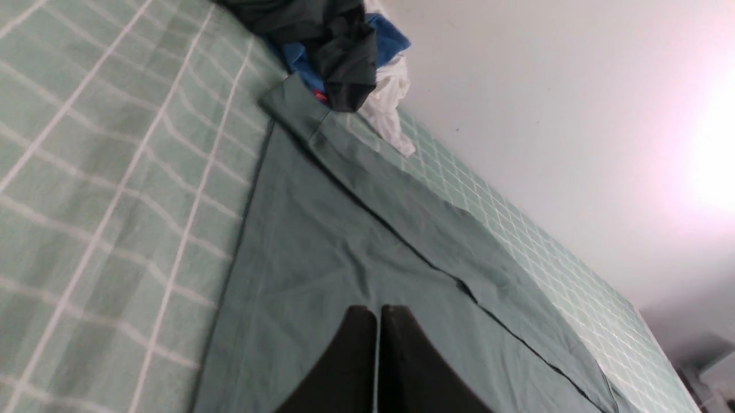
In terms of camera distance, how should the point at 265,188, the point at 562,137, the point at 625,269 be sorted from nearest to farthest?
the point at 265,188 → the point at 562,137 → the point at 625,269

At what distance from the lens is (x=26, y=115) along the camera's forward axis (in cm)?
28.2

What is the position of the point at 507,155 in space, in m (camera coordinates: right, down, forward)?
(0.236, -0.098, 0.888)

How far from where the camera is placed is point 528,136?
2.833ft

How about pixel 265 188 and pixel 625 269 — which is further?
pixel 625 269

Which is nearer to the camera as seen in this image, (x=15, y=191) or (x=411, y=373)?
(x=411, y=373)

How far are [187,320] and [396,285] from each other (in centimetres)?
22.4

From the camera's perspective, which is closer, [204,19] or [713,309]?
[204,19]

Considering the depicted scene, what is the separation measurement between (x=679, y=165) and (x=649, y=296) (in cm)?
35.8

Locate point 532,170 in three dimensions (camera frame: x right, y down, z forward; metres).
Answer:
(0.283, -0.074, 0.909)

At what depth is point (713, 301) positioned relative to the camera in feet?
3.736

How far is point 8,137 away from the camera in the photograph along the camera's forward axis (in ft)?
0.872

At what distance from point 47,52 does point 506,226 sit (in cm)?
71.0

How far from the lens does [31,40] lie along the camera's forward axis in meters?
0.315

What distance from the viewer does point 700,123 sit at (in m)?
0.850

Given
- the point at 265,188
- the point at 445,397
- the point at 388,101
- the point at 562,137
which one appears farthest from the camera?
the point at 562,137

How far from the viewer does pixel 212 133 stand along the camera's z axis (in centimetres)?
39.9

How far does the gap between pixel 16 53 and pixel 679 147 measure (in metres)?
0.929

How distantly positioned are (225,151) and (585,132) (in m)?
0.664

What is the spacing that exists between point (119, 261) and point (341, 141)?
319 mm

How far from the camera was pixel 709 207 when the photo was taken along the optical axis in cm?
96.5

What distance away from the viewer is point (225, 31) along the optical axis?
20.19 inches

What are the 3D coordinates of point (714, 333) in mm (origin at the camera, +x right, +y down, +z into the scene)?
(803, 283, 1215)
